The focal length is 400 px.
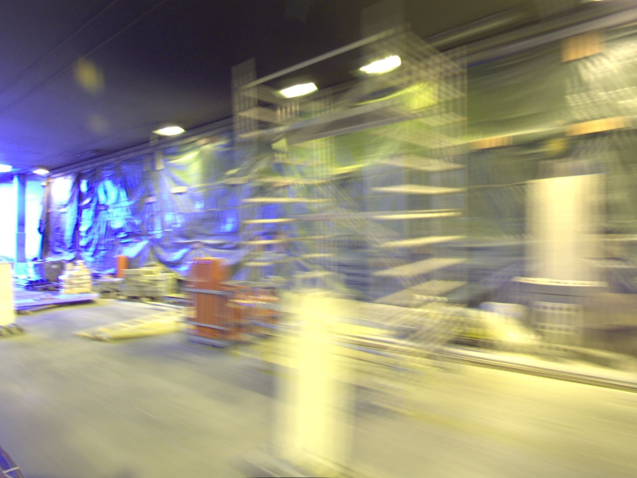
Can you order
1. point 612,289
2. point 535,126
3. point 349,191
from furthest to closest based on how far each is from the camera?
1. point 349,191
2. point 535,126
3. point 612,289

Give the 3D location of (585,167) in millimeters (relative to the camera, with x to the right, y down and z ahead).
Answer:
(3524, -926, 5507)

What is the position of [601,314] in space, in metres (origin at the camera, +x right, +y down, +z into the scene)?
(3.51, 0.91, 5.19)

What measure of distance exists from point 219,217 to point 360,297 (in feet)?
14.4

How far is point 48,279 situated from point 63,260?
84cm

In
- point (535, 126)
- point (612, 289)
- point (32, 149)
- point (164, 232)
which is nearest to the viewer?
point (612, 289)

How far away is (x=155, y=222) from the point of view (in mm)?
11447

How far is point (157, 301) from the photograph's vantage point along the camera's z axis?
9.78 metres

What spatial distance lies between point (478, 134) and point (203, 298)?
21.7ft

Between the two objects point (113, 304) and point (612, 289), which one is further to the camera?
point (113, 304)

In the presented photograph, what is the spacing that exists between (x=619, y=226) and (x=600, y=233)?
0.71ft

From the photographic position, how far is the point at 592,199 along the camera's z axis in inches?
212

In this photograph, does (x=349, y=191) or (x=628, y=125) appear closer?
(x=628, y=125)

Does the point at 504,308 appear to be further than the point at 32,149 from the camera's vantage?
No

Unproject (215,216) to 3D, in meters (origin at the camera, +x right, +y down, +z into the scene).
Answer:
(-2.63, -0.57, 9.95)

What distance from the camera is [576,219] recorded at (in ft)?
17.9

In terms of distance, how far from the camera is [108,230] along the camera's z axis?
1307 centimetres

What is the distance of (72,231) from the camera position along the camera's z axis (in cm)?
1444

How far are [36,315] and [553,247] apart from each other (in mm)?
9848

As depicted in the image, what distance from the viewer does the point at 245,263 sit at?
357 inches

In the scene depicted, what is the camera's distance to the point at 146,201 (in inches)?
465

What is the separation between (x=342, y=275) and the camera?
760 centimetres

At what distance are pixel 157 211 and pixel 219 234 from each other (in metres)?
2.83
